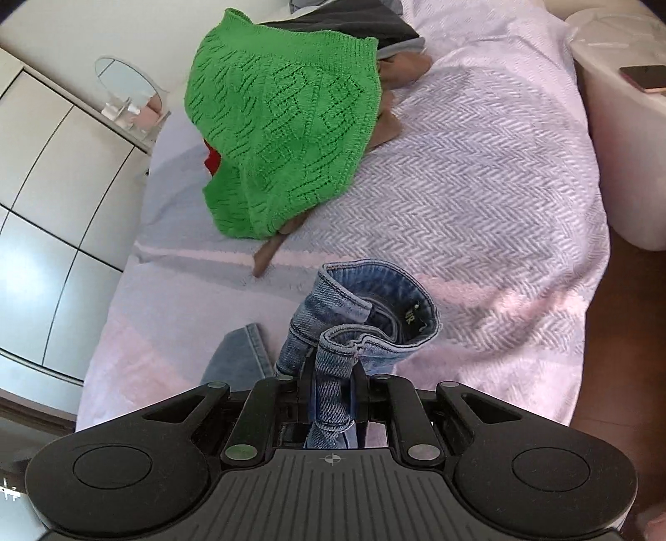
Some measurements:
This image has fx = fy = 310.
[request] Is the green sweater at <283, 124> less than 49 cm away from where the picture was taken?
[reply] Yep.
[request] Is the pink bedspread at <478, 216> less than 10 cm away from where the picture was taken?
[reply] Nope.
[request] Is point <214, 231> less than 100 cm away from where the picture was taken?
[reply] Yep.
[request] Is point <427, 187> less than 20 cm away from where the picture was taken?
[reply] Nope.
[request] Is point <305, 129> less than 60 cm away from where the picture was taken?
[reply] Yep.
